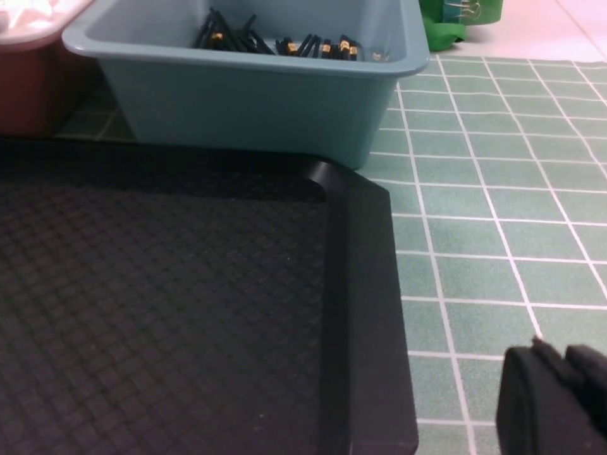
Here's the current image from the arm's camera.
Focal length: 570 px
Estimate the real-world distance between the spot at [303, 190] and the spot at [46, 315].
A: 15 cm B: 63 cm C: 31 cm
A
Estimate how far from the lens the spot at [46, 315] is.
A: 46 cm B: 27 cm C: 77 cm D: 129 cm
B
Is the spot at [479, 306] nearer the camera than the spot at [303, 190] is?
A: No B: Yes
B
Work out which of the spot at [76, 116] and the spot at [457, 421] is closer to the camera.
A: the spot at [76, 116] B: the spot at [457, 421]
B
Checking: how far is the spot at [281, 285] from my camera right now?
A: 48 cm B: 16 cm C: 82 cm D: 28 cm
D
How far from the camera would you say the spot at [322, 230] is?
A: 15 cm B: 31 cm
B
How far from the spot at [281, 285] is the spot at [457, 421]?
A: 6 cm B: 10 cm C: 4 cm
B
